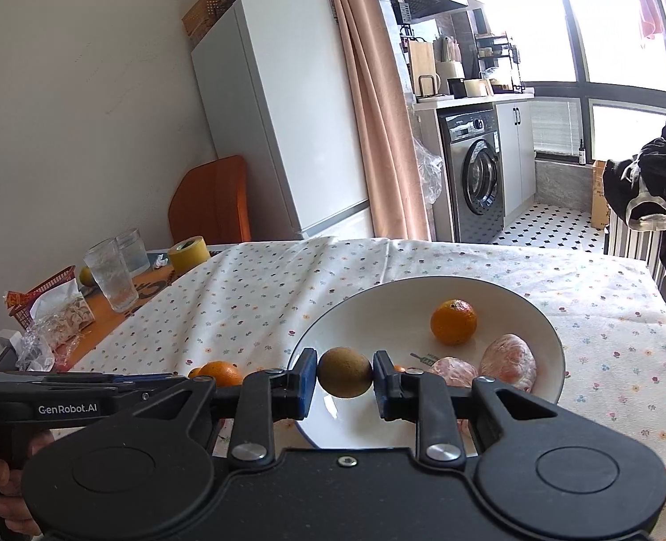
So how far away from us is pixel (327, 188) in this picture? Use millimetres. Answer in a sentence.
Pixel (327, 188) has a depth from the camera of 1122 millimetres.
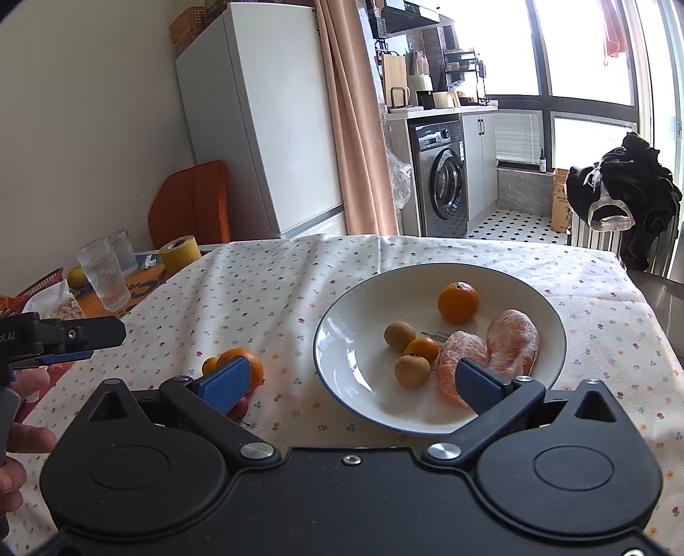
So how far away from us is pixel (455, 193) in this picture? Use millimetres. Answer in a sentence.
Pixel (455, 193) has a depth from the camera of 1867 millimetres.
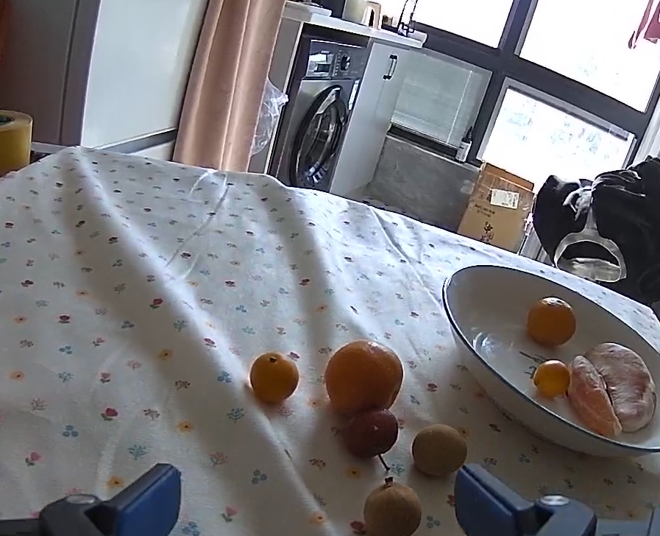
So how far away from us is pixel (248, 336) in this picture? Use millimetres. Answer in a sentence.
Pixel (248, 336) has a depth from the camera of 319 millimetres.
